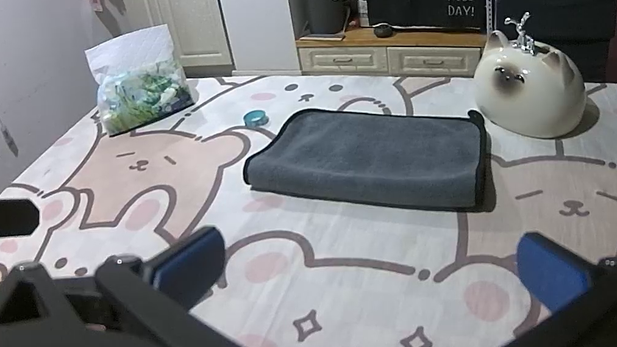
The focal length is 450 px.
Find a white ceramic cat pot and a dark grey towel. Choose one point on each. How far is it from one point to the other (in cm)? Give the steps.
White ceramic cat pot: pixel (530, 88), depth ~ 58.7 cm
Dark grey towel: pixel (353, 157), depth ~ 60.1 cm
Difference in the image plane ~ 25.5 cm
Depth difference = 60.1 - 58.7 = 1.4 cm
Distance = sqrt(difference in the image plane**2 + depth difference**2) = sqrt(25.5**2 + 1.4**2) = 25.5 cm
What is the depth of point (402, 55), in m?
2.374
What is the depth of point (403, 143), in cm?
62.3
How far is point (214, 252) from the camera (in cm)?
12.0
